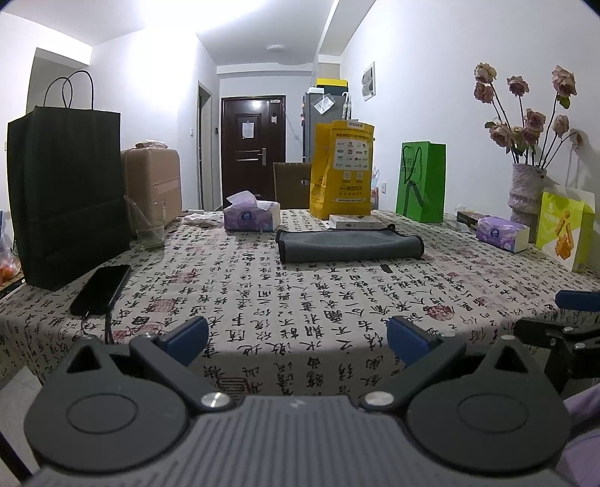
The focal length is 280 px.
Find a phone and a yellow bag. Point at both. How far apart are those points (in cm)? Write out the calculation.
Phone: pixel (101, 291), depth ≈ 34.5 cm
Yellow bag: pixel (342, 161), depth ≈ 78.3 cm
Gap across the image ≈ 53.4 cm
Depth gap = 78.3 − 34.5 = 43.8 cm
Total distance = √(gap across the image² + depth gap²) = √(53.4² + 43.8²) = 69.1 cm
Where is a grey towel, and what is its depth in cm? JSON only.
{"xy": [330, 245], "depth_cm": 51.3}
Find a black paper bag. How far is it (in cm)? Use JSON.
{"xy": [65, 224], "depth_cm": 36.7}
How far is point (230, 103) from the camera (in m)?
4.468
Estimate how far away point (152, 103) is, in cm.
248.0
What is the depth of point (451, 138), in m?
1.197
